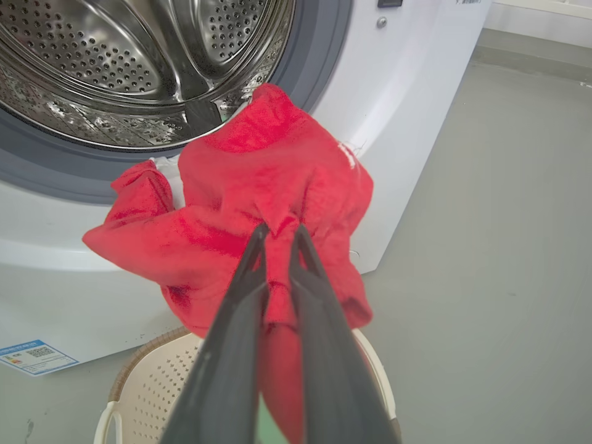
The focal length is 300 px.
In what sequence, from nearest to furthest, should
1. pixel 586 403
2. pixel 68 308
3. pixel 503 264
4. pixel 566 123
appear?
pixel 68 308 < pixel 586 403 < pixel 503 264 < pixel 566 123

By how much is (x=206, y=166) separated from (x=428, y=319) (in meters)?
0.555

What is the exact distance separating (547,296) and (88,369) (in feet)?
2.768

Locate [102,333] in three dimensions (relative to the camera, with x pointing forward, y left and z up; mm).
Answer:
(424, 275, -160)

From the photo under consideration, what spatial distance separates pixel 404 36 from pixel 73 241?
38.3cm

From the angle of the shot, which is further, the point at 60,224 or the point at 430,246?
the point at 430,246

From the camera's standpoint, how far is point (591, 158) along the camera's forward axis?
2.905 feet

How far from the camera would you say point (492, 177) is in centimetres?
83.4

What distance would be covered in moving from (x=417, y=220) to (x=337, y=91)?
519 mm

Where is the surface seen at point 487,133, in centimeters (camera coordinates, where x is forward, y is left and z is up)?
(97.4, -61.1, 28.3)

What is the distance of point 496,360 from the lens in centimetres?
51.8

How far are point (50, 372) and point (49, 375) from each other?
0.035 metres

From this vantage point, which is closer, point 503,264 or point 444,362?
point 444,362

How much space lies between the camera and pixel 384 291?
1.988 feet

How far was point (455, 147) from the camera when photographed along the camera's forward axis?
928 mm

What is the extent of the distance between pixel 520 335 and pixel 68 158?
0.720 meters

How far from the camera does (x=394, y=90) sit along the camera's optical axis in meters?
0.303

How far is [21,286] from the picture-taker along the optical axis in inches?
12.02

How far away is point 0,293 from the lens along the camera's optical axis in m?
0.301

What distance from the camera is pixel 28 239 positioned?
288mm

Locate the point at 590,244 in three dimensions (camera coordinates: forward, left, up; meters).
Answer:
(0.677, -0.658, -0.051)

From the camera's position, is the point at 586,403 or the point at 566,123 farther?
the point at 566,123

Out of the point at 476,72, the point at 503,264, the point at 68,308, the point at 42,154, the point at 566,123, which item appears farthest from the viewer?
the point at 476,72
